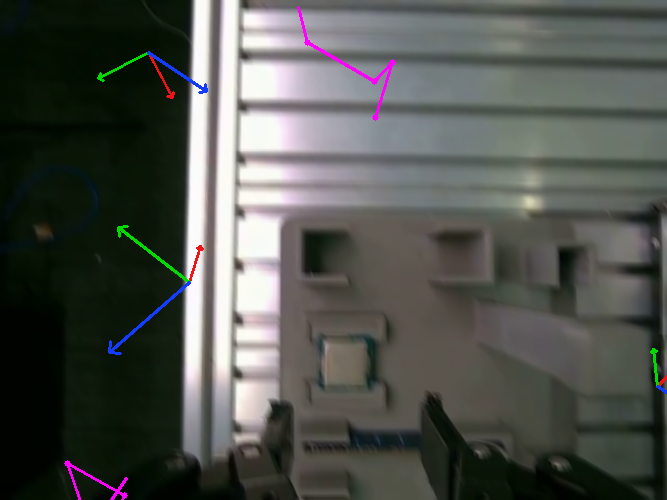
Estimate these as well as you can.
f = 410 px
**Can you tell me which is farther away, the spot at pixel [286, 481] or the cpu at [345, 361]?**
the cpu at [345, 361]

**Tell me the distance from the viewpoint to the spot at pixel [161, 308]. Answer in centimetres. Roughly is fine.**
roughly 114 centimeters

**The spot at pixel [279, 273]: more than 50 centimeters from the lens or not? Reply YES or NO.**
NO

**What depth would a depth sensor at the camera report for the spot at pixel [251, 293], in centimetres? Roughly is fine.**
roughly 31 centimeters

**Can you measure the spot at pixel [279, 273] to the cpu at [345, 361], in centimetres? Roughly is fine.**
roughly 8 centimeters

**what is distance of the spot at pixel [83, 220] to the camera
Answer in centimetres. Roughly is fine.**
roughly 115 centimeters

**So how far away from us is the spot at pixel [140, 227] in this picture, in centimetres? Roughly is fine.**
roughly 115 centimeters

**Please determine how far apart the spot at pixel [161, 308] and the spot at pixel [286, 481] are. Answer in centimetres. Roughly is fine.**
roughly 115 centimeters

